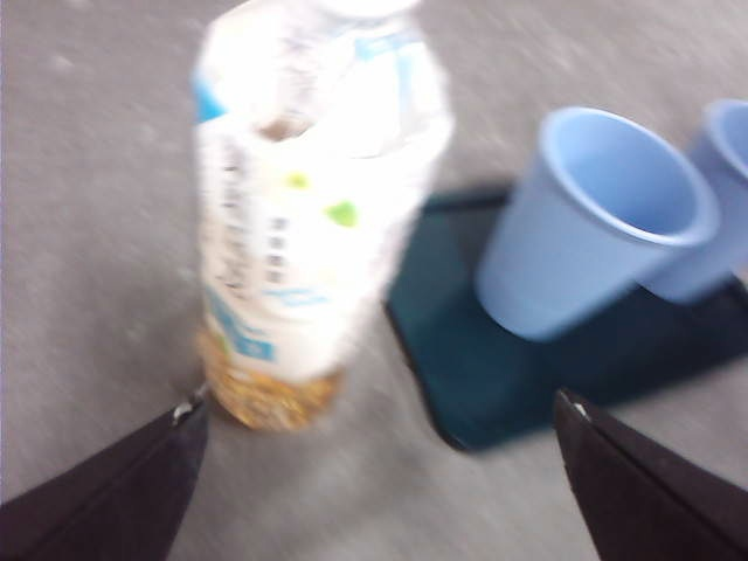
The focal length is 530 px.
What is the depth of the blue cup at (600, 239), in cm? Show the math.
True size: about 7.4 cm
Edges: (513, 199), (658, 267)
Apparent size = sqrt((658 - 513)^2 + (267 - 199)^2) = 160 px
Distance = focal length * true size / apparent size = 530 * 7.4 / 160 = 24.5 cm
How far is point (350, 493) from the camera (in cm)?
24.3
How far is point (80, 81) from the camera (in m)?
0.346
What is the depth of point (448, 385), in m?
0.282
